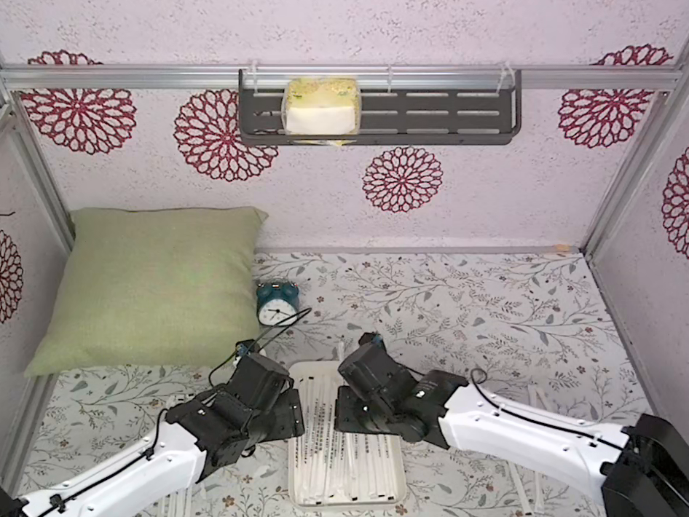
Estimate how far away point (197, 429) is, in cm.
59.4
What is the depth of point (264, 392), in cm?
66.9
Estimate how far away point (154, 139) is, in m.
1.062
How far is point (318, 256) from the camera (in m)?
1.235
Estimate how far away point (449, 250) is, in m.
1.264
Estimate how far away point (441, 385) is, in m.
0.629
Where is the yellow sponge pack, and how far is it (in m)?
(312, 108), 0.921 m
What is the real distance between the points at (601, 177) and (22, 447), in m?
1.257
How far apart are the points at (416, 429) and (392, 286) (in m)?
0.596
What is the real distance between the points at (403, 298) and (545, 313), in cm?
29.3
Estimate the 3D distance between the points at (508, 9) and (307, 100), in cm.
35.8
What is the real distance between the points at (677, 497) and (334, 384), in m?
0.596
